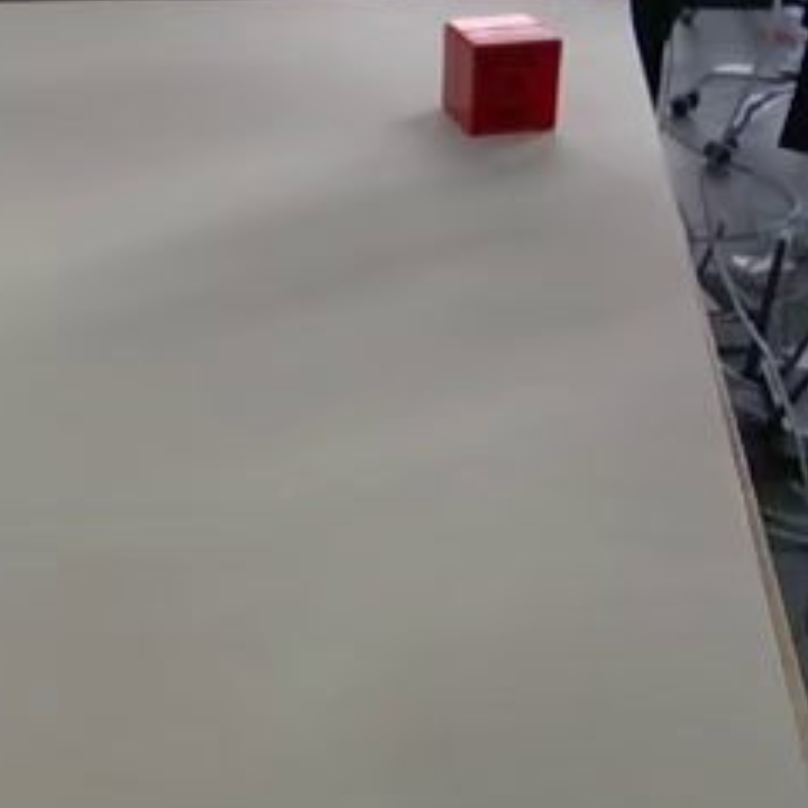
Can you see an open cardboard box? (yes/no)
No.
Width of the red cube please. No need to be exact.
Around 4 cm.
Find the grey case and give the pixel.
Not in this picture.
